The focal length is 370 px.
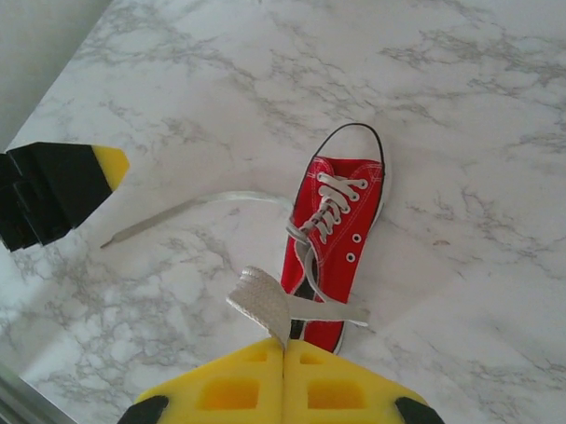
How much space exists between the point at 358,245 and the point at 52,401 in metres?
0.375

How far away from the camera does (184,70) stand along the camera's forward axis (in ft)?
1.842

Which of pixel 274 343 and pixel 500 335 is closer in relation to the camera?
pixel 274 343

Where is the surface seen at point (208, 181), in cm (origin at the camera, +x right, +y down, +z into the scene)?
(-9.3, -3.8, 46.0)

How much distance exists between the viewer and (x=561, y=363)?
28.5cm

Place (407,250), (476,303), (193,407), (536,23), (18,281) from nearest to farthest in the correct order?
1. (193,407)
2. (476,303)
3. (407,250)
4. (536,23)
5. (18,281)

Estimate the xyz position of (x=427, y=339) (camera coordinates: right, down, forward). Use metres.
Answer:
(0.127, 0.112, 0.319)

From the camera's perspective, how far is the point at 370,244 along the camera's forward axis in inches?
14.49

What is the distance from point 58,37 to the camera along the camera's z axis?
712mm

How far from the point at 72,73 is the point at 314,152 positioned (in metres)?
0.497

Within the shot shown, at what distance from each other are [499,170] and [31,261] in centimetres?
58.1

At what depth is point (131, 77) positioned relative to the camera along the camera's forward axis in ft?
1.941

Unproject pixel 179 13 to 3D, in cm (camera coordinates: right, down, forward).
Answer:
(-17.7, -33.9, 62.7)

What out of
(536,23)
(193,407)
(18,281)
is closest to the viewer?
(193,407)

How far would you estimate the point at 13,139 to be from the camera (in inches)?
26.93

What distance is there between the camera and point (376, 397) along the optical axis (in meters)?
0.064

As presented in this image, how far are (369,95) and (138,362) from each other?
401mm

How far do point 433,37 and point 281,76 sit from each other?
0.639ft

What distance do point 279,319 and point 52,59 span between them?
32.73 inches

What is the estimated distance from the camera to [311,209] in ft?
1.200

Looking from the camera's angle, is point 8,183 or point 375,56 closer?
point 8,183

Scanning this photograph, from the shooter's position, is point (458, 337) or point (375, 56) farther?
point (375, 56)

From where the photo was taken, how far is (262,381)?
0.070m
